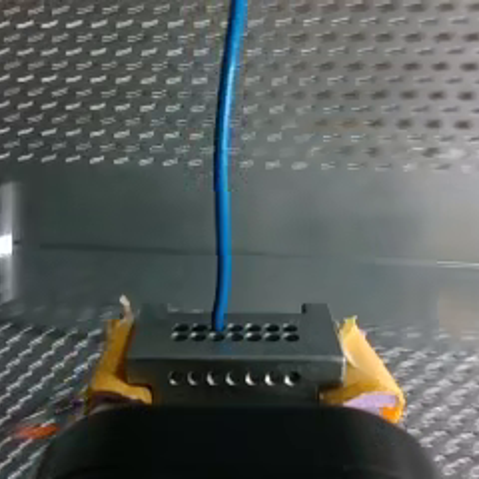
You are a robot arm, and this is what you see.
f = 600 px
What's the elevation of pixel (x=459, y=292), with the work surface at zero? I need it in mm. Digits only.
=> 0
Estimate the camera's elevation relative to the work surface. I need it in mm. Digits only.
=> 459
